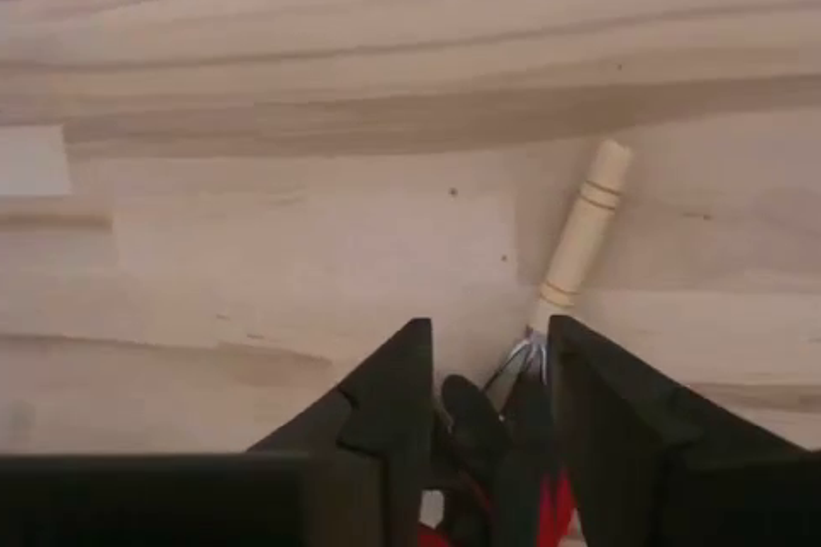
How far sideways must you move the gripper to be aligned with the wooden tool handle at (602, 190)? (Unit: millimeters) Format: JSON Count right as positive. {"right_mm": 58}
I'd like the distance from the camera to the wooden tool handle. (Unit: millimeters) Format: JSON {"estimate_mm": 234}
